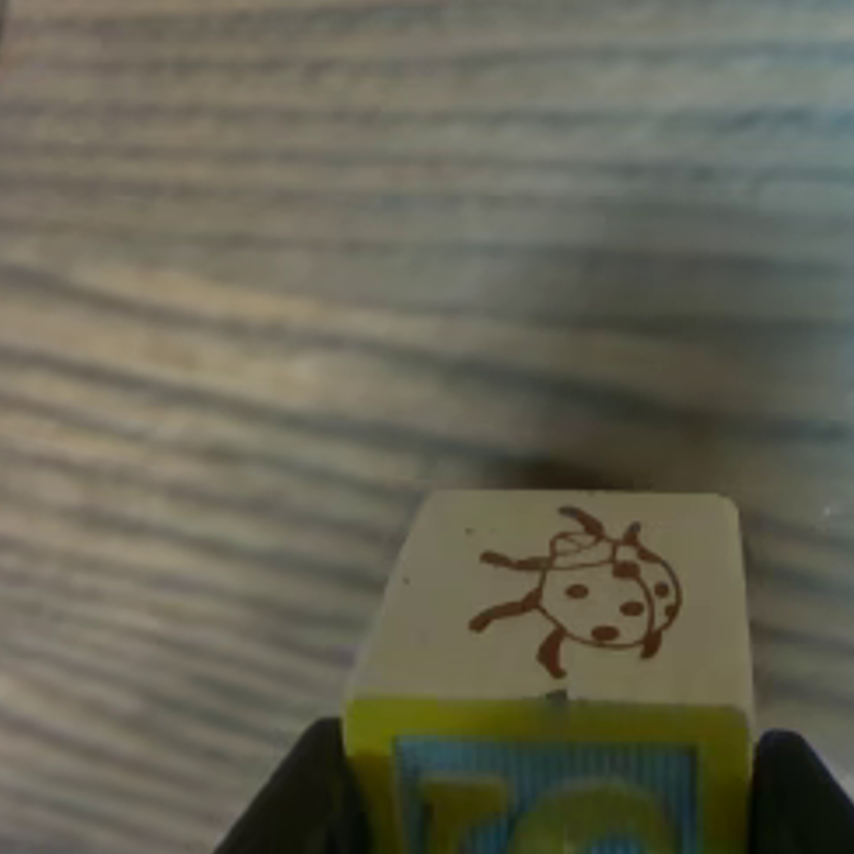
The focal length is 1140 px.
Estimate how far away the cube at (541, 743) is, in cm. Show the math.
Actual size ≈ 2.9 cm
Endpoints: (348, 743), (750, 743)
Size in pixels = 750 - 348 = 402 px
Depth = focal length · actual size / size in pixels = 1140 · 2.9 / 402 = 8.2 cm
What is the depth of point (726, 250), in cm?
13.1
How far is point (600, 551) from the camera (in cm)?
10.2
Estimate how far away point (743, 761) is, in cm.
8.0
